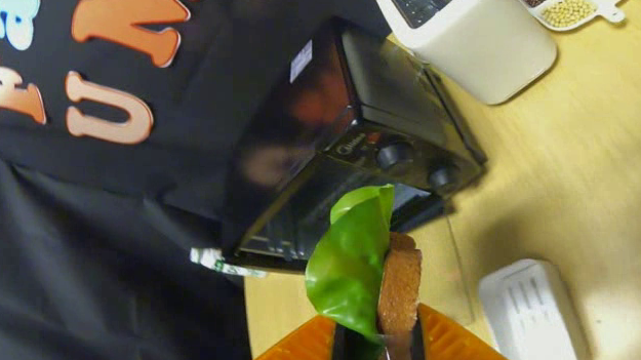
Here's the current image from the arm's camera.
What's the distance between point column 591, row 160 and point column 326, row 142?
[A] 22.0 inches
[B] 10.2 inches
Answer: B
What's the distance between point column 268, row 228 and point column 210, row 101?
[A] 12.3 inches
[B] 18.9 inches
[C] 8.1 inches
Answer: B
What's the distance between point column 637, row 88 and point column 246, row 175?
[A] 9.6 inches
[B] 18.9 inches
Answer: B
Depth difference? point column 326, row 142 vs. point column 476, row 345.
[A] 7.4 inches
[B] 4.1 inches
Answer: A
